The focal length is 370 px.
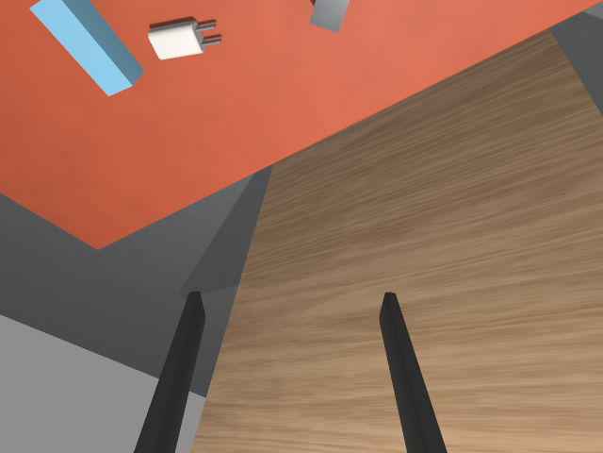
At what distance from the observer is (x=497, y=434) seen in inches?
17.59

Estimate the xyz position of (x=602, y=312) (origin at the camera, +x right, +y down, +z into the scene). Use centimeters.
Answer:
(37.5, 10.7, 45.4)

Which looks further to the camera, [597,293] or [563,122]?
[563,122]

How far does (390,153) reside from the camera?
2.943 ft

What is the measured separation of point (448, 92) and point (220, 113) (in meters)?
0.701

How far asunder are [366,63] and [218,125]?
17.8cm

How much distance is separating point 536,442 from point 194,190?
522 millimetres

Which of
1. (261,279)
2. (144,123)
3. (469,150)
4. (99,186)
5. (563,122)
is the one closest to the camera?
(144,123)

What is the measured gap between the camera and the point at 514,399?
457 mm

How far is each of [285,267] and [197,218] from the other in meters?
1.189

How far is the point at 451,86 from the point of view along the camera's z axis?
0.905 meters

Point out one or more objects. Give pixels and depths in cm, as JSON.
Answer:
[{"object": "plug", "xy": [180, 40], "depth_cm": 32.6}, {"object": "block", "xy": [329, 14], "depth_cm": 27.7}]

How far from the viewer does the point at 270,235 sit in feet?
3.300

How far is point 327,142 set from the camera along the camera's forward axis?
3.655 feet

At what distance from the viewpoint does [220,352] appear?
2.778ft

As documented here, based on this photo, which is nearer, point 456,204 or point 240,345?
point 456,204

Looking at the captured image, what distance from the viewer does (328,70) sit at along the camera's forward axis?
1.129 ft

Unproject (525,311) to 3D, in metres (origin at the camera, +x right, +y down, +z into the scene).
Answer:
(0.311, 0.119, 0.508)
